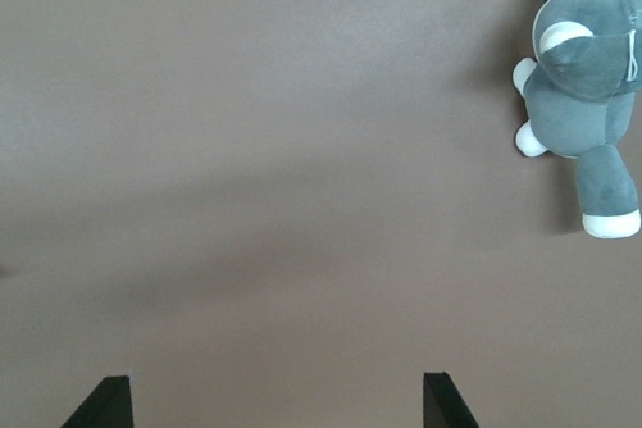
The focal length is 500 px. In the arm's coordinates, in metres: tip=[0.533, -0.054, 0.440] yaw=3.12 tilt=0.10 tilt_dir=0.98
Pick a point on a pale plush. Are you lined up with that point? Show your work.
Pale plush: at (608, 26)
Spot straight below the gripper: (317, 178)
Offset right in the image: about 0.253 m
Offset up in the image: about 0.150 m
Image right, in the arm's axes = (cos(yaw), sin(yaw)) = (cos(3.12), sin(3.12)) = (-1.000, 0.022)
Image up, in the arm's axes = (-sin(yaw), cos(yaw)) = (-0.022, -1.000)
Move = offset right * image right + offset up * image up = 0.253 * (-1.000, 0.022) + 0.150 * (-0.022, -1.000) = (-0.256, -0.144) m
Target = tip + move = (0.533, -0.054) + (-0.256, -0.144) = (0.277, -0.198) m
Length of the move = sqrt((-0.256)^2 + (-0.144)^2) = 0.294 m
Lined up (within 0.02 m)? 0.294 >= 0.02, so no
